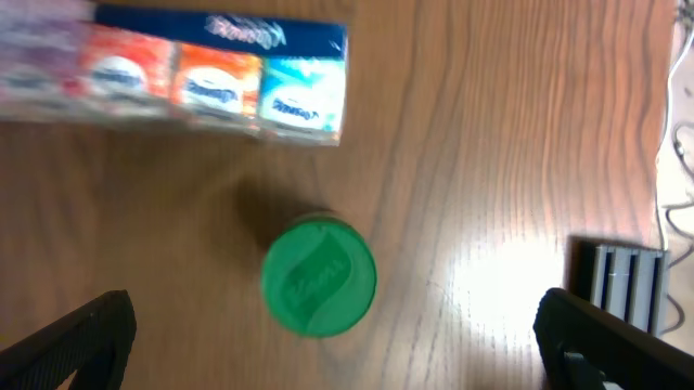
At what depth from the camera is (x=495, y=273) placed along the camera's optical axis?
0.289 meters

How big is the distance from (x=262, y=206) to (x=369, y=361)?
0.151m

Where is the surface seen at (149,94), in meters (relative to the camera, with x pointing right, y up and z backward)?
(-0.121, 0.061, -0.217)

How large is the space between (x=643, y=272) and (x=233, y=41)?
35.7cm

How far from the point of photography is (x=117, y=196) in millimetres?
270

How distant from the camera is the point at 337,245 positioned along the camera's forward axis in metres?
0.196

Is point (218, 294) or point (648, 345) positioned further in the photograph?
point (218, 294)

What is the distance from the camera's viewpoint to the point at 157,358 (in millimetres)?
273

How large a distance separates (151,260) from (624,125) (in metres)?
0.403

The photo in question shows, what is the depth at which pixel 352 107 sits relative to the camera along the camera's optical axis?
0.920 ft

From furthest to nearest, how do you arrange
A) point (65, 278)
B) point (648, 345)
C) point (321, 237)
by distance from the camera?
point (65, 278)
point (321, 237)
point (648, 345)

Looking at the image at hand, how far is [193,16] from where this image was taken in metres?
0.212

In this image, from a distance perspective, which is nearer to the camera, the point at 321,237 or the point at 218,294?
the point at 321,237

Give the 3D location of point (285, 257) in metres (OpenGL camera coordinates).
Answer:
(-0.032, -0.035, -0.194)

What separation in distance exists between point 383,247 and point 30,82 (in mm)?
259

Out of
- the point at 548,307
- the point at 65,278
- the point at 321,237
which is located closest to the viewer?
the point at 548,307

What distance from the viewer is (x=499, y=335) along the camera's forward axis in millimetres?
290

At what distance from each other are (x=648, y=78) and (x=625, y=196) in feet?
0.335

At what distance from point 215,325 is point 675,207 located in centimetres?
39.6

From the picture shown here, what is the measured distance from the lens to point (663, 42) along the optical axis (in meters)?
0.296

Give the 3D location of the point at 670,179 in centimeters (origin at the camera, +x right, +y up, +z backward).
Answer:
(27.9, 1.2, -29.7)

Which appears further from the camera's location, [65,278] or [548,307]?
[65,278]

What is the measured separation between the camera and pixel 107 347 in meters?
0.086
